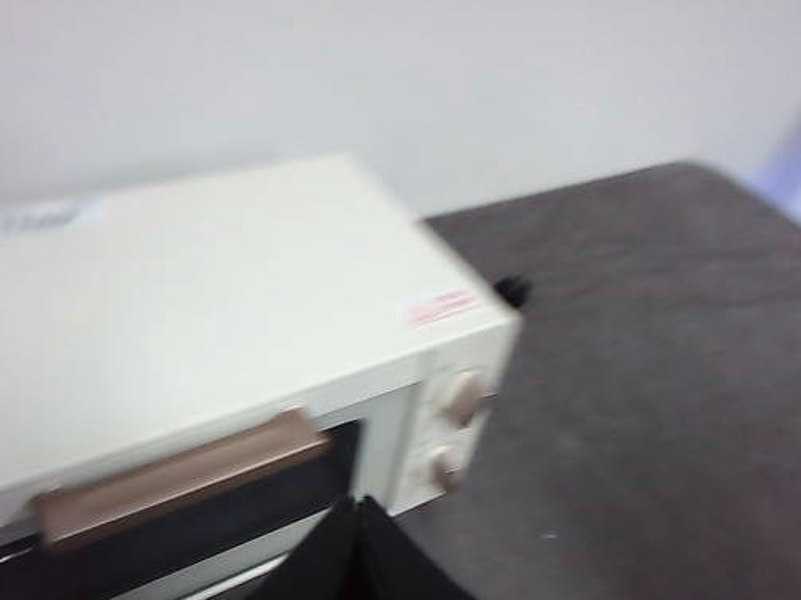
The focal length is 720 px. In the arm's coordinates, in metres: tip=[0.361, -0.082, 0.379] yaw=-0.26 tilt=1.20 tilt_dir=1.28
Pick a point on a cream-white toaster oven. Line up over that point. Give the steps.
Cream-white toaster oven: at (112, 397)
Spot straight below the gripper: below the picture
Gap right in the picture ≈ -0.106 m
Gap up in the picture ≈ 0.173 m
Picture right, in the arm's axes = (cos(yaw), sin(yaw)) = (cos(-0.26), sin(-0.26)) = (0.966, -0.257)
Picture up, in the arm's axes = (-sin(yaw), cos(yaw)) = (0.257, 0.966)
Move = gap right × picture right + gap up × picture up = -0.106 × (0.966, -0.257) + 0.173 × (0.257, 0.966) = (-0.058, 0.194) m
Target = tip + move = (0.361, -0.082) + (-0.058, 0.194) = (0.303, 0.112) m
Length of the move = √((-0.058)² + 0.194²) = 0.202 m
Lined up to begin with (within 0.02 m)? 0.202 ≥ 0.02, so no
